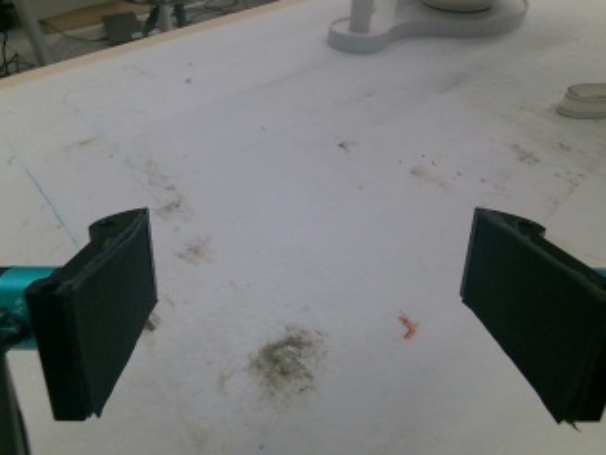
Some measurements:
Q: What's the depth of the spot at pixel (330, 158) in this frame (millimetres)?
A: 270 mm.
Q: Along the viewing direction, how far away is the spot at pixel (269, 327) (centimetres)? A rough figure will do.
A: 18 cm.
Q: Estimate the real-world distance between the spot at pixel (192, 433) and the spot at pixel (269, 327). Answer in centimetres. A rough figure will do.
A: 5 cm.
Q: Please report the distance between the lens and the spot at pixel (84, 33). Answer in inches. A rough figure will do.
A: 81 in.
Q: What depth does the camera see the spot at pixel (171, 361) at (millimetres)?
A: 164 mm.
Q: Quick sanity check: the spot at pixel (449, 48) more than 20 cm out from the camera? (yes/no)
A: Yes.
